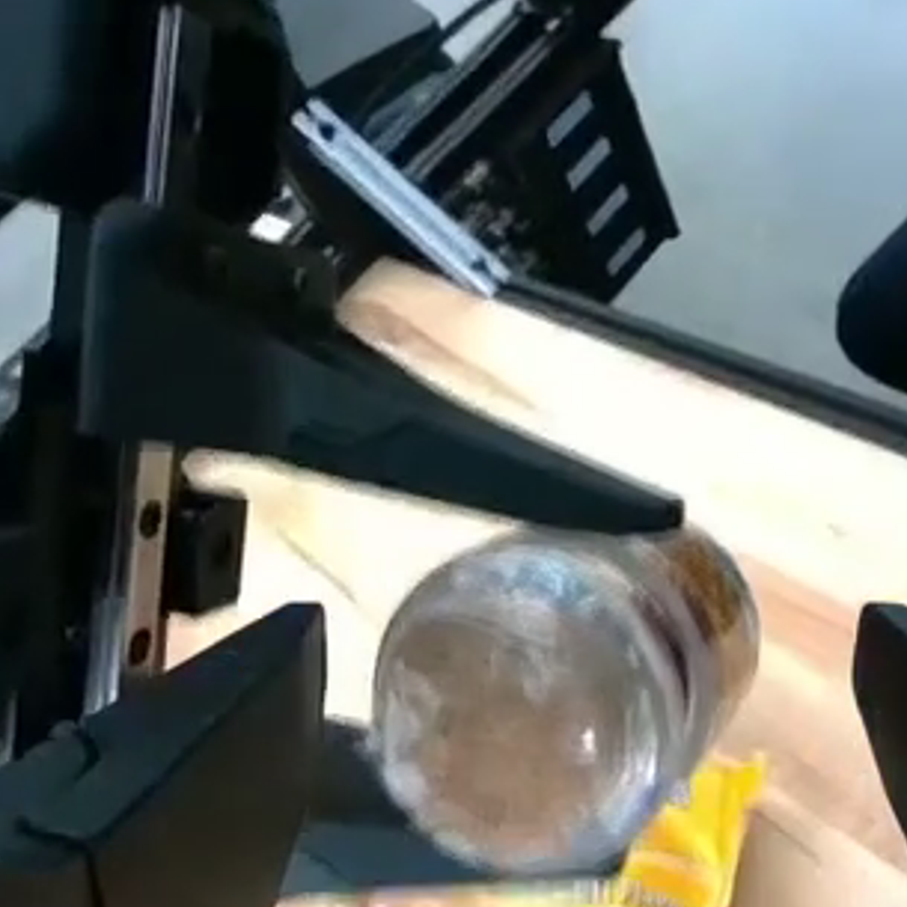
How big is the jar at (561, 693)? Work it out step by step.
Physical size ≈ 3.9 cm
Endpoints: (558, 873), (564, 531)
Size in pixels = √((564 − 558)² + (873 − 531)²) = 342 px
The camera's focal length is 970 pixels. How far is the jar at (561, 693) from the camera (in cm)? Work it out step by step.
Distance = focal length × physical size / size in pixels = 970 × 3.9 / 342 = 11.1 cm
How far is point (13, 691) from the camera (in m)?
0.133
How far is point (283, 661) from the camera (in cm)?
9.1
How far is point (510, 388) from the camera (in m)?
0.509
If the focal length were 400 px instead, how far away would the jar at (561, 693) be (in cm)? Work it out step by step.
Distance = focal length × physical size / size in pixels = 400 × 3.9 / 342 = 4.6 cm
